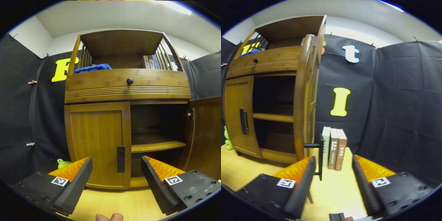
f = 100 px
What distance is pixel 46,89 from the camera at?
83.7 centimeters.

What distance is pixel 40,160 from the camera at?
74.4 centimeters.

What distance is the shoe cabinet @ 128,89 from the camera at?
36.8 centimeters.

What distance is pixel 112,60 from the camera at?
78.7 centimeters.

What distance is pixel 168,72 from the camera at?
34.4 centimeters.

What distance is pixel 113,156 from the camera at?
36.6 centimeters.

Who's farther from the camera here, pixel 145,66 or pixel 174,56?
Pixel 145,66.

